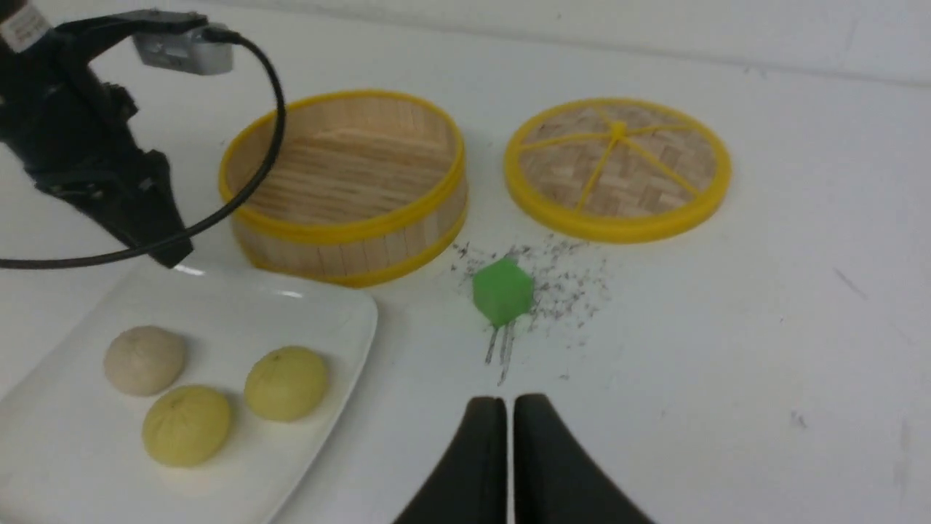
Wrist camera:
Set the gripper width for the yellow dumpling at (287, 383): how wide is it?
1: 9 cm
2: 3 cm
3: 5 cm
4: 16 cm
3
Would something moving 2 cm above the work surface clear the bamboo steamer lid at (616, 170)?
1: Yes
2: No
2
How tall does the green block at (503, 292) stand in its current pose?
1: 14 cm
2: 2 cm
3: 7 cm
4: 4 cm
4
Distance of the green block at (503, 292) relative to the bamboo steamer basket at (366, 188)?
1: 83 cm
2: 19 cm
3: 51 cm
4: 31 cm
2
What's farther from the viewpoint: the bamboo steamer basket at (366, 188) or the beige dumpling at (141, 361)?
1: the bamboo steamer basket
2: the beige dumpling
1
